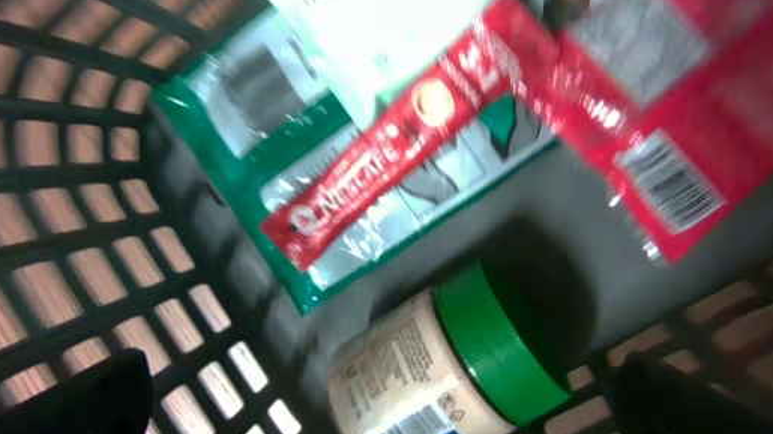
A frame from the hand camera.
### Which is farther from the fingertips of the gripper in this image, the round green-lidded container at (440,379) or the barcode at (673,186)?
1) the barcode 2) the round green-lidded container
1) the barcode

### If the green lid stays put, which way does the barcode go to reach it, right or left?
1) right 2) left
2) left

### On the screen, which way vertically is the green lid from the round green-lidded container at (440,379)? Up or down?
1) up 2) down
1) up

